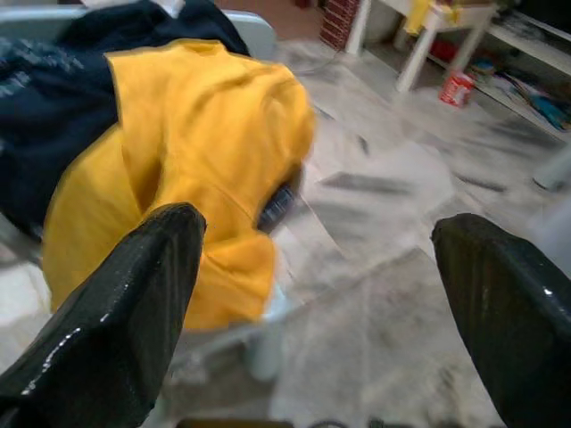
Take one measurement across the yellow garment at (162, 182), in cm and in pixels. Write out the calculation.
Physical span ≈ 13.8 cm
Edge pixels: (77, 159), (261, 209)
Apparent span = √((261 − 77)² + (209 − 159)²) = 191 px
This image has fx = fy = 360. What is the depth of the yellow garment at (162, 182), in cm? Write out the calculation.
Depth = focal length × physical span / apparent span = 360 × 13.8 / 191 = 26.0 cm
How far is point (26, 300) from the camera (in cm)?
85.8
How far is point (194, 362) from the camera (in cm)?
84.1
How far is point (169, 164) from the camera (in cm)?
25.9
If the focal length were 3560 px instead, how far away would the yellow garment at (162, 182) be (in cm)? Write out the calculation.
Depth = focal length × physical span / apparent span = 3560 × 13.8 / 191 = 257.2 cm
